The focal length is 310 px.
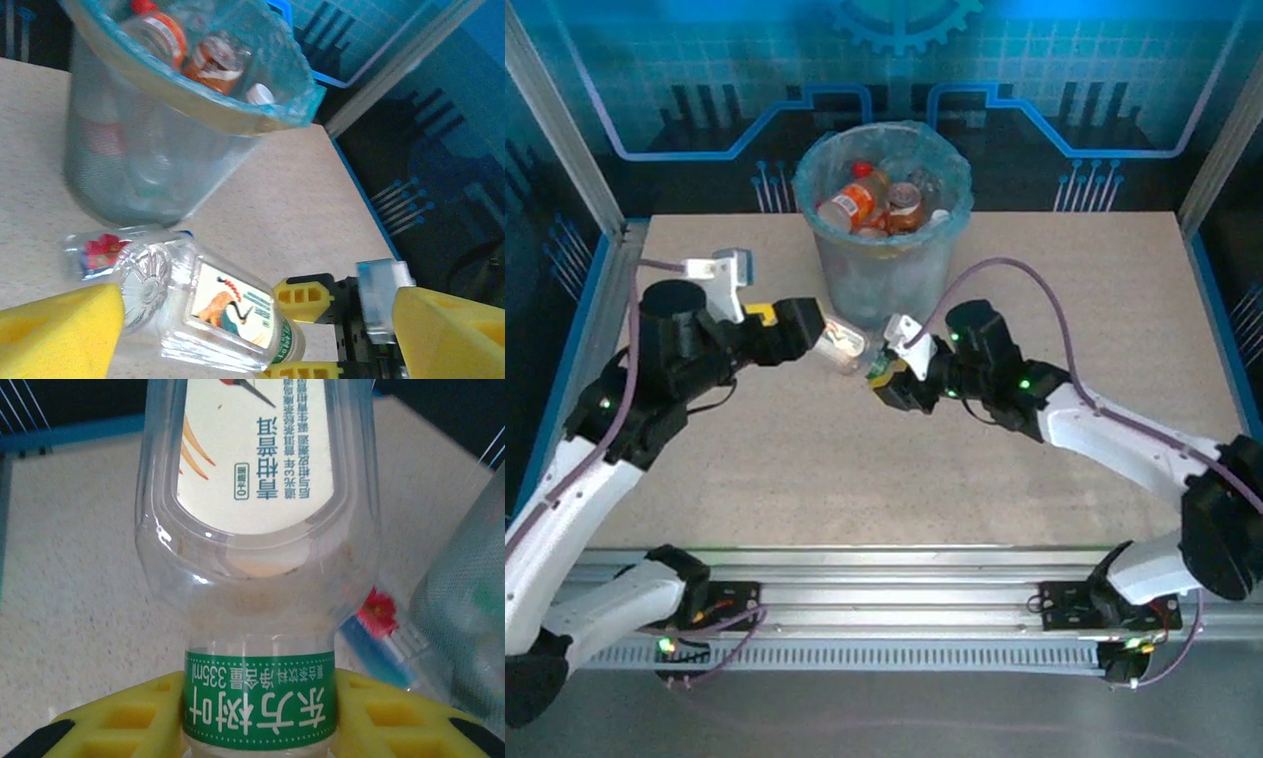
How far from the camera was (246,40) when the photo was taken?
403 mm

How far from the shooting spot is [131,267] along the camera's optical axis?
0.468 ft

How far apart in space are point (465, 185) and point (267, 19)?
0.594 m

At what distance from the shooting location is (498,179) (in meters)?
0.645

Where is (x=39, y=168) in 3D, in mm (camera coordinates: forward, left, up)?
(420, 295, 28)

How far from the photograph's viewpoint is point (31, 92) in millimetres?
478

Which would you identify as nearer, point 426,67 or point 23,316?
point 23,316

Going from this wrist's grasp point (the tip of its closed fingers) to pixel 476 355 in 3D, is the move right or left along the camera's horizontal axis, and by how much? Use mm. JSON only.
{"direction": "right", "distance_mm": 42}

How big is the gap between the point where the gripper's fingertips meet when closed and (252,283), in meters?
0.099

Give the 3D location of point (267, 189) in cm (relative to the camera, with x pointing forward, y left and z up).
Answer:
(65.5, -3.1, -0.2)

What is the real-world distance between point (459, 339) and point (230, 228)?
489 mm

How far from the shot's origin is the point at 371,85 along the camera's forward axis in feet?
2.773

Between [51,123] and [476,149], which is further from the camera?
[476,149]

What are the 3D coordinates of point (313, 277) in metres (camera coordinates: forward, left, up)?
(0.245, -0.049, -0.071)

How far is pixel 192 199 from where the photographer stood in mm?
408

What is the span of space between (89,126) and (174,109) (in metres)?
0.120

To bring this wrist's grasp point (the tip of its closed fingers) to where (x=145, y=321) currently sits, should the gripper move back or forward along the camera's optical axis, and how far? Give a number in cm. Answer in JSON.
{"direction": "forward", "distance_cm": 3.7}

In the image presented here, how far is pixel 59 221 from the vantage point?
397 mm

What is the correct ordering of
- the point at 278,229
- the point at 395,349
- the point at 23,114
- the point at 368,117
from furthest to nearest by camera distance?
the point at 368,117, the point at 278,229, the point at 23,114, the point at 395,349

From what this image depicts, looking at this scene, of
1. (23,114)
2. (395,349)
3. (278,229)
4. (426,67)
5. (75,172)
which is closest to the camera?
(395,349)

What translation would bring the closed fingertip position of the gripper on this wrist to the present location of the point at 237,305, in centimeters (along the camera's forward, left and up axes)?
(7.7, 0.9, -3.0)

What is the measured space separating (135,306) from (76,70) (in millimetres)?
249

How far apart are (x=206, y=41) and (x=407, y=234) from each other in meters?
0.697

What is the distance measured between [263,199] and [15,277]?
0.417 meters

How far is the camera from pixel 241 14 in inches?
15.55

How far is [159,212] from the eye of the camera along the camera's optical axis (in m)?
0.410

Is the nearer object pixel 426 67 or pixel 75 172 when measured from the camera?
pixel 75 172
